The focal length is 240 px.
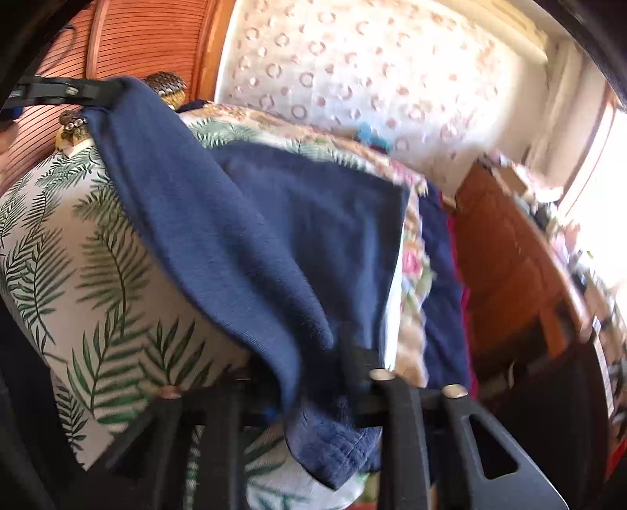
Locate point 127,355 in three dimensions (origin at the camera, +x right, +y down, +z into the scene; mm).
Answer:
(-124, 58, 121)

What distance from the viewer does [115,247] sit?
16.9 centimetres

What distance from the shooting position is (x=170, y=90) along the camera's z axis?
0.360m

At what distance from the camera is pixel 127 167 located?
6.3cm

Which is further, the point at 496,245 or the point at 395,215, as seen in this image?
the point at 496,245

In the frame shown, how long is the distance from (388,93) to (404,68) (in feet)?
0.898

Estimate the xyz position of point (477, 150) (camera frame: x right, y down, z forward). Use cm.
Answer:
(139.5, -99.2, 152.0)

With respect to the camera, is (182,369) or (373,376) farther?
(182,369)

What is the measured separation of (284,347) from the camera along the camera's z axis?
0.083 metres

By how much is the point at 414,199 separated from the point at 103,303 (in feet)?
3.847

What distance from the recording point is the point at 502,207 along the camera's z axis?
3.741ft

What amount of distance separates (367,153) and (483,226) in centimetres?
91.0

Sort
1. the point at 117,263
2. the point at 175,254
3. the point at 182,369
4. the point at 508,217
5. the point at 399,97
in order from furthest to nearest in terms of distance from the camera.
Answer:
the point at 399,97 → the point at 508,217 → the point at 117,263 → the point at 182,369 → the point at 175,254

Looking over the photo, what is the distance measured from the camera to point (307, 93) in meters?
1.654

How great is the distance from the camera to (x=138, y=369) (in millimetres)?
119

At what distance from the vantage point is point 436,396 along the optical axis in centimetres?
6.2

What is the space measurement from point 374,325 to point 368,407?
0.116 metres
